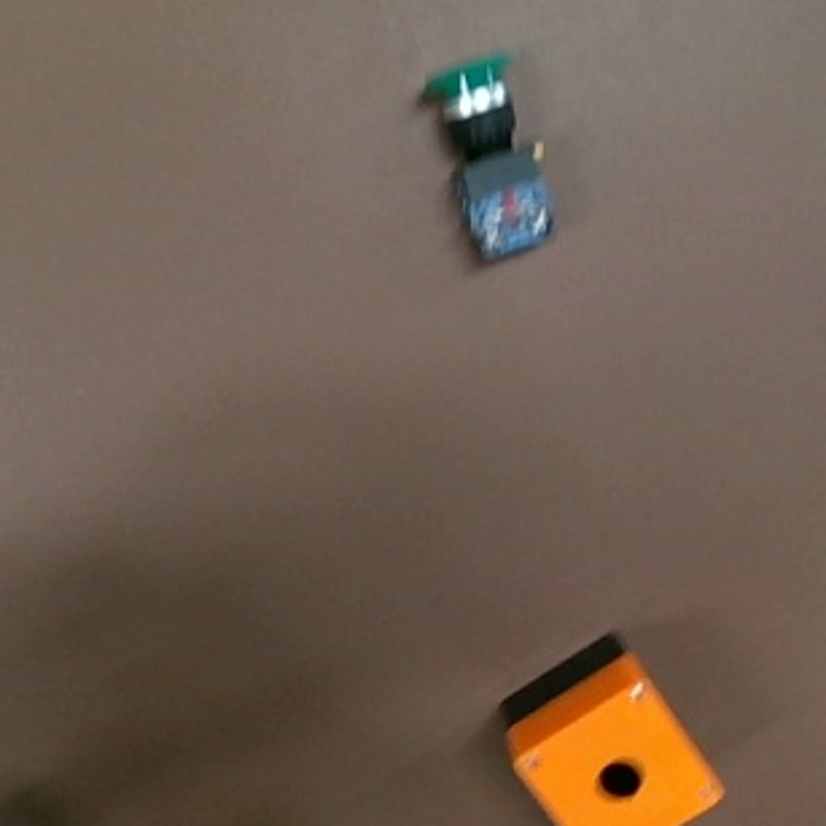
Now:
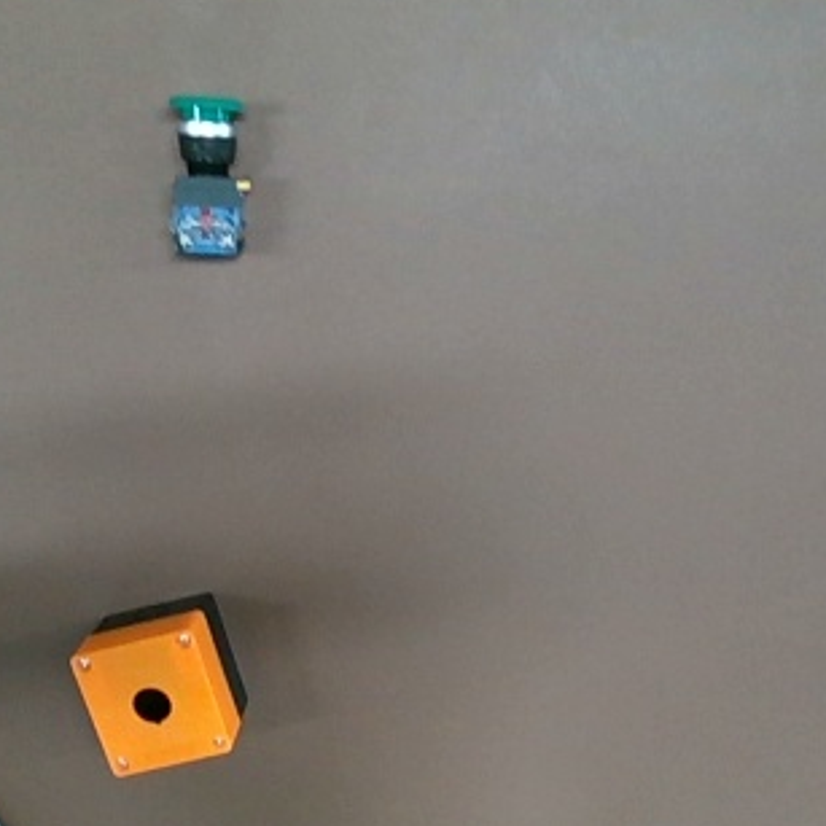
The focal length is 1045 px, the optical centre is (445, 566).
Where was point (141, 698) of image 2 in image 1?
[606, 776]
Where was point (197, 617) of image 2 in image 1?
[628, 664]
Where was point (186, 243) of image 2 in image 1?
[494, 244]
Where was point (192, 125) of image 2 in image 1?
[462, 102]
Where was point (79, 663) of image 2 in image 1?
[525, 762]
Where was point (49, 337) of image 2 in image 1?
[357, 411]
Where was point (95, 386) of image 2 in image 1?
[422, 446]
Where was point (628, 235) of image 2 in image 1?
out of view
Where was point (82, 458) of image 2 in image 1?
[430, 533]
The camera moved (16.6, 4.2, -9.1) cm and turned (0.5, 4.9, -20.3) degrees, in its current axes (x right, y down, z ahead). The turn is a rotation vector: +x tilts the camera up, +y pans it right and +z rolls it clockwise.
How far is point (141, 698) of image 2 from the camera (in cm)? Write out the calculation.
In image 1: (606, 776)
Lens distortion: small
Without the rotation = (606, 776) rotated by (-0.5, -4.9, 20.3) degrees = (434, 811)
Disparity in x = 434 - 141 = 293 px
Pixels from centre = 434 - 445 = -11 px
Depth = (focal length * move right - pixels from centre * move ahead) / disparity = (1045 * 16.6 - (-11) * (-9.1)) / 293 = (17347 - 100.1) / 293 = 17246.9 / 293 = 58.9 cm
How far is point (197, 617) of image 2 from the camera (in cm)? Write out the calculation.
In image 1: (628, 664)
Lens distortion: small
Without the rotation = (628, 664) rotated by (-0.5, -4.9, 20.3) degrees = (493, 713)
Disparity in x = 493 - 197 = 296 px
Pixels from centre = 493 - 445 = 48 px
Depth = (focal length * move right - pixels from centre * move ahead) / disparity = (1045 * 16.6 - 48 * (-9.1)) / 296 = (17347 - (-436.8)) / 296 = 17783.8 / 296 = 60.1 cm
